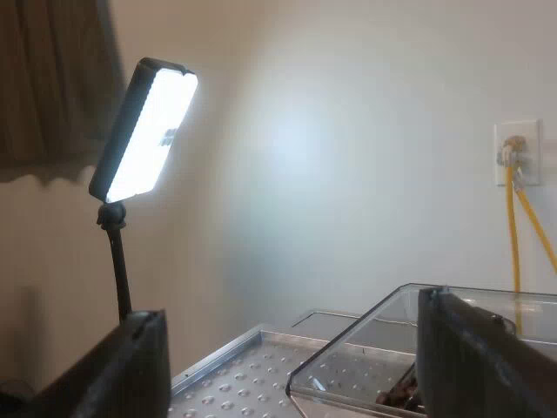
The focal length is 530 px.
1. Work out which of the lit light panel near x=146, y=131 and the dark curtain near x=48, y=83 is closer to the camera.
lit light panel
2. Depth of the wall outlet near x=514, y=153 from the viewer (millimetres)?
989
3. From the image, estimate how long the lit light panel near x=146, y=131 really is. I need it in millimetres.
294
4. Estimate how far the lit light panel near x=146, y=131 lies from the dark curtain near x=48, y=83 in the physical scene. I need it in millimetres.
891
